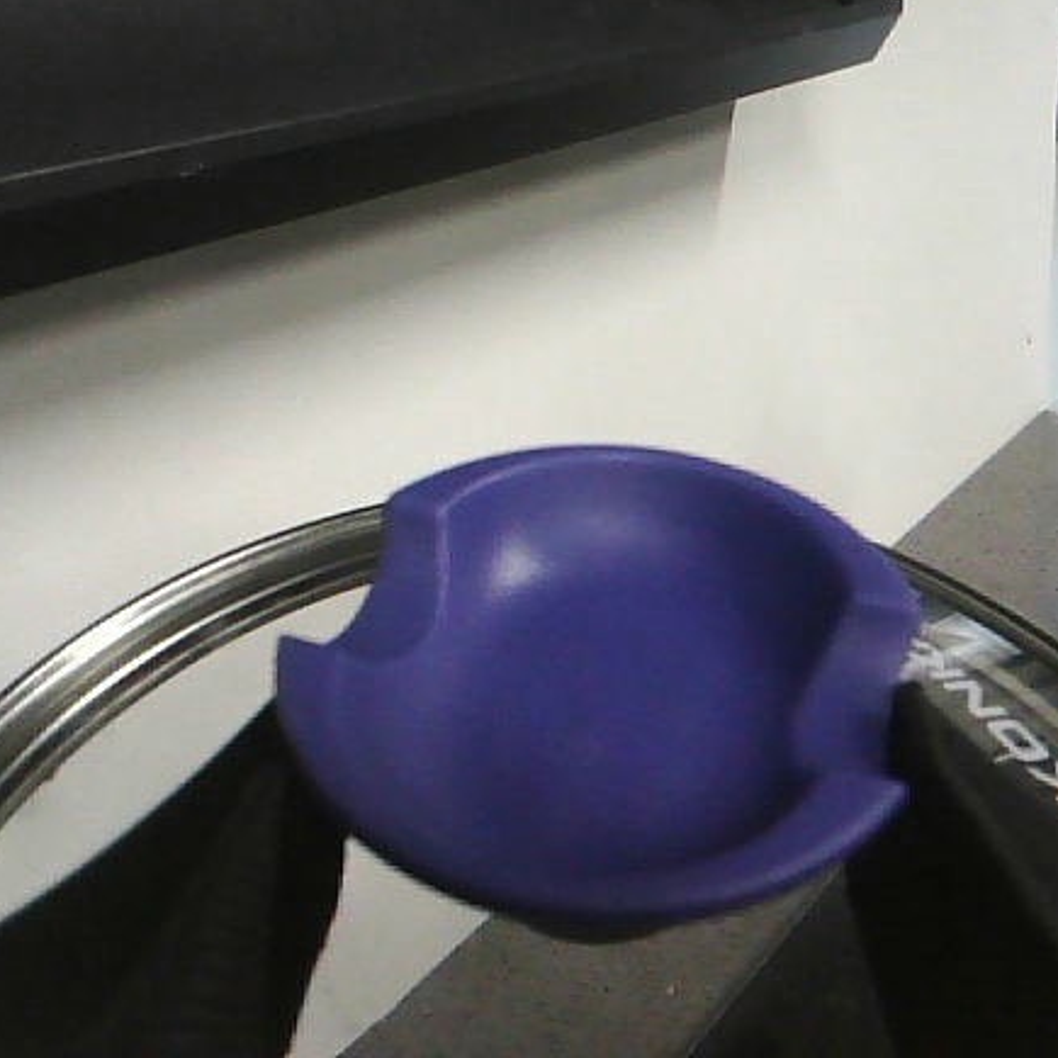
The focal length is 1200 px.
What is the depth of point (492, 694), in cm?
11.2
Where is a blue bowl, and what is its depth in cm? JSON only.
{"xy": [594, 711], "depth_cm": 11.2}
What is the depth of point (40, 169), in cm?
21.9
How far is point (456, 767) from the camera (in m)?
0.10
